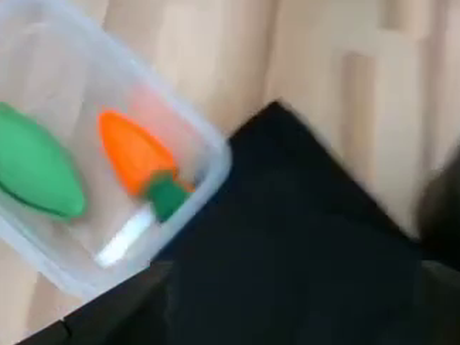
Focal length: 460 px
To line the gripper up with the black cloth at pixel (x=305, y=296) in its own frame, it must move 12.4 cm down.
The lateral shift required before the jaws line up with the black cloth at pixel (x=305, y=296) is 2.1 cm right.
